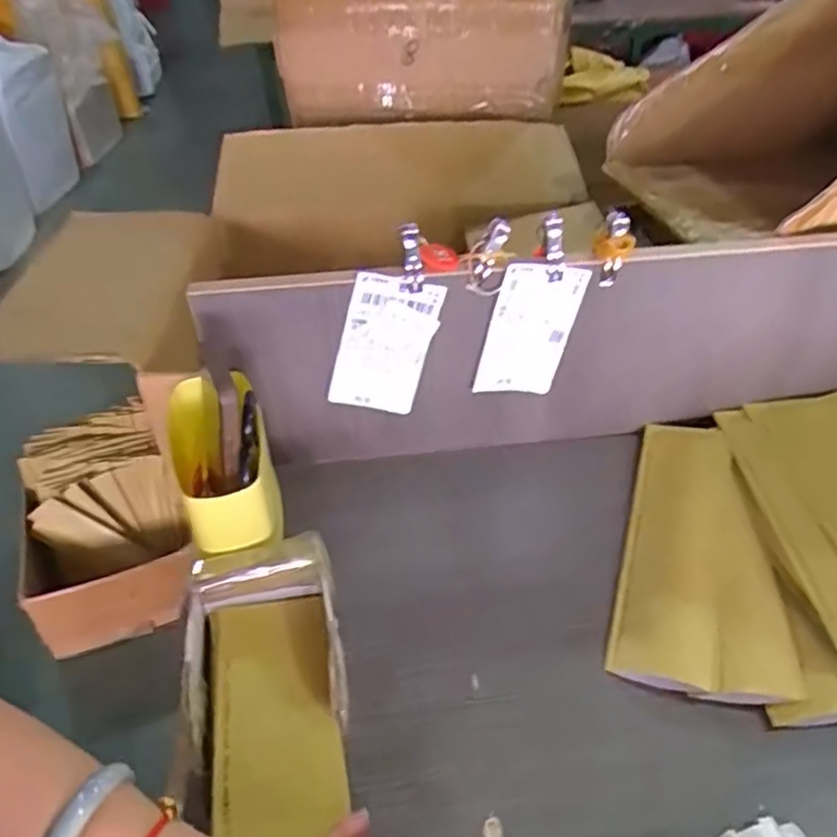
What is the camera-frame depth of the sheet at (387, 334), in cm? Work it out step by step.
Opposite edges: (400, 276), (368, 408)
Physical size across the line of sight ≈ 11.8 cm
Size in pixels = sqrt((400 - 368)^2 + (408 - 276)^2) = 136 px
Focal length ≈ 680 px
Distance from the camera = focal length * physical size / size in pixels = 680 * 11.8 / 136 = 59.0 cm
